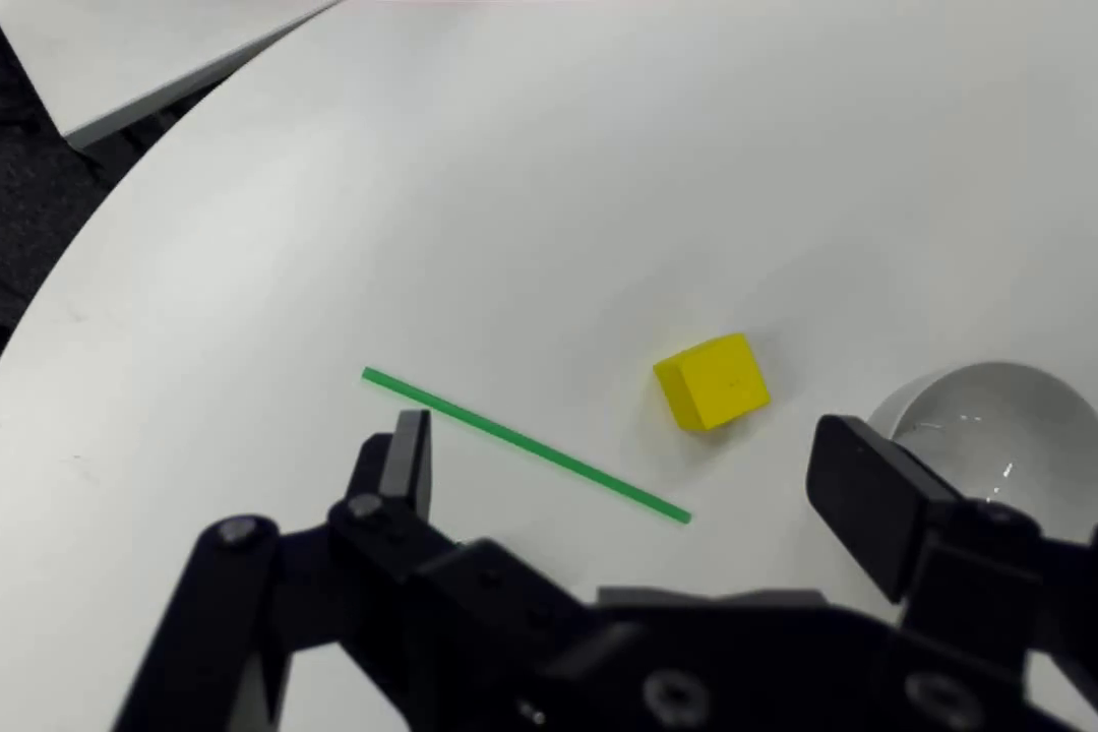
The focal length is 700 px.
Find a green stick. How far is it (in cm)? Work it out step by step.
Location: (383, 379)
Edges: (363, 371), (690, 518)
Apparent size = sqrt((690 - 363)^2 + (518 - 371)^2) = 359 px
Real size: about 25.2 cm
Depth = focal length * real size / apparent size = 700 * 25.2 / 359 = 49.1 cm
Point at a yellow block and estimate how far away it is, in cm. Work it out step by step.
Location: (709, 377)
Edges: (695, 345), (728, 420)
Apparent size = sqrt((728 - 695)^2 + (420 - 345)^2) = 82 px
Real size: about 5.2 cm
Depth = focal length * real size / apparent size = 700 * 5.2 / 82 = 44.4 cm
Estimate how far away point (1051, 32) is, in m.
0.532
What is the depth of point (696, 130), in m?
0.509
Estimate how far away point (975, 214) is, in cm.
51.9
